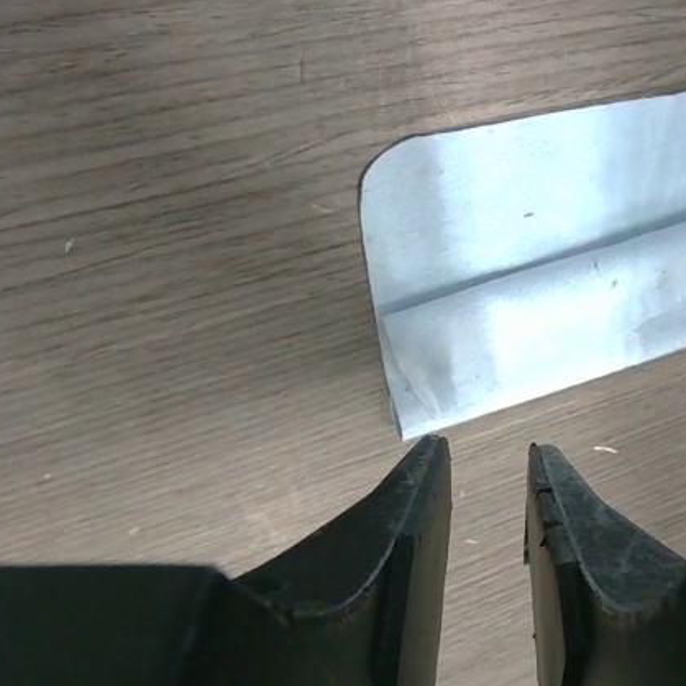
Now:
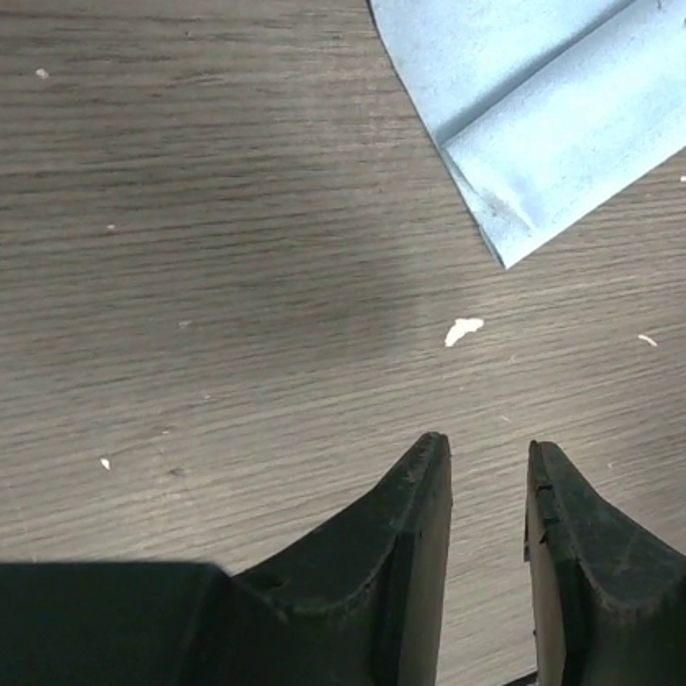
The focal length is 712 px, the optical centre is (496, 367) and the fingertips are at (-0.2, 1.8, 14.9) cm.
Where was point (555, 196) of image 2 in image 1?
[466, 390]
